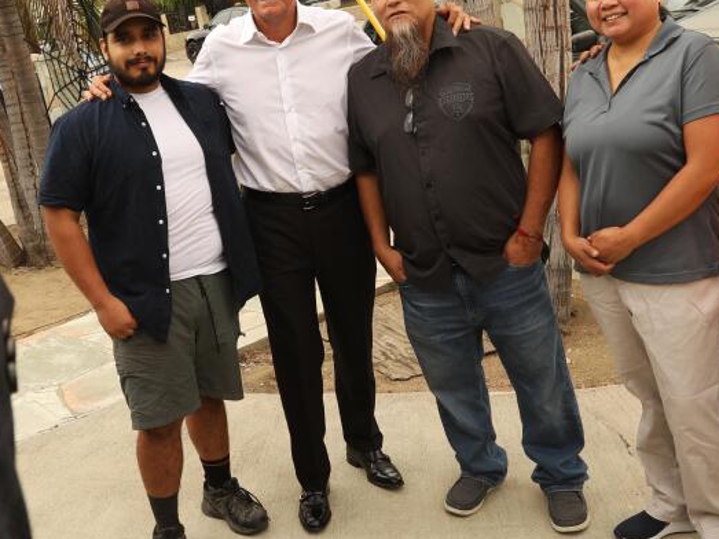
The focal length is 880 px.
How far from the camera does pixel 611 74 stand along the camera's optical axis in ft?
9.85

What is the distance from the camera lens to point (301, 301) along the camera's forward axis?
3449 mm

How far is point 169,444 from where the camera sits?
10.4 ft

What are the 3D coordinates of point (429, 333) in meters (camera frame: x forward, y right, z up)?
(3.44, 0.26, -0.24)

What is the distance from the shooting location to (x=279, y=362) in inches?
137

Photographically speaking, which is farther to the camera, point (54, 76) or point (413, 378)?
point (54, 76)

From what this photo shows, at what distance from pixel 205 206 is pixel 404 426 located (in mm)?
1535

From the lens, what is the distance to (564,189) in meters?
3.19

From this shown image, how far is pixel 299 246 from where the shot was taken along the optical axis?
341 cm

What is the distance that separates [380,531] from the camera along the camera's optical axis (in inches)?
132

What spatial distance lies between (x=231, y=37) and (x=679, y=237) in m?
1.80

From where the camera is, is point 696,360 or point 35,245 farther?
point 35,245

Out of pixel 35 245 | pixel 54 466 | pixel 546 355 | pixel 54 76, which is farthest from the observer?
pixel 54 76

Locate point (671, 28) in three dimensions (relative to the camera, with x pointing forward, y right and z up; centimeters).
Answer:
(289, 96, 76)

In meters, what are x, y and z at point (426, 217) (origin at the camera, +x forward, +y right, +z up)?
(3.21, 0.23, 0.19)

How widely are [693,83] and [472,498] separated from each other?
5.49 feet

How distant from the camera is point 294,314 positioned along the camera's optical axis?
344 centimetres

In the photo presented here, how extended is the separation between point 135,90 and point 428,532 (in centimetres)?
197

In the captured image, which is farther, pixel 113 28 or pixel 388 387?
pixel 388 387

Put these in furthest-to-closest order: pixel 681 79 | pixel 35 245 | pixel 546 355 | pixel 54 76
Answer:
pixel 54 76 > pixel 35 245 > pixel 546 355 > pixel 681 79

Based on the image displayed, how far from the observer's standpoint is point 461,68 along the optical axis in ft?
10.4

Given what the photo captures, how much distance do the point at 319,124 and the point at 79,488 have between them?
192 centimetres

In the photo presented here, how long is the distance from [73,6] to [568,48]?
13.6 feet
